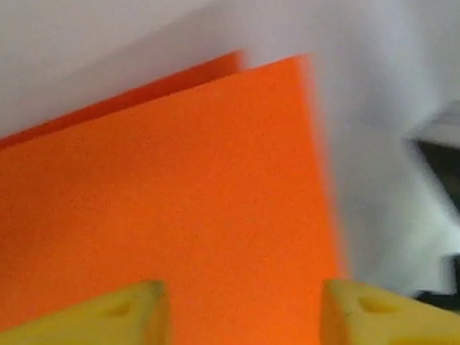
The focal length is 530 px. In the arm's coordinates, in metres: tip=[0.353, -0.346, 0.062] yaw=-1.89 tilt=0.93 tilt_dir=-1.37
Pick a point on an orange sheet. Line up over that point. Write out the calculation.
Orange sheet: at (191, 190)
Spot straight below the gripper: (102, 258)
Offset right in the image ≈ 0.024 m
Offset up in the image ≈ 0.012 m
Image right, in the arm's axes = (cos(yaw), sin(yaw)) = (cos(-1.89), sin(-1.89)) = (-0.314, -0.949)
Image up, in the arm's axes = (-sin(yaw), cos(yaw)) = (0.949, -0.314)
Move = offset right × image right + offset up × image up = 0.024 × (-0.314, -0.949) + 0.012 × (0.949, -0.314) = (0.004, -0.027) m
Goal = tip + move = (0.353, -0.346) + (0.004, -0.027) = (0.357, -0.373) m
Length of the move = √(0.004² + (-0.027)²) = 0.027 m
Lined up already (within 0.02 m)? 0.027 ≥ 0.02, so no
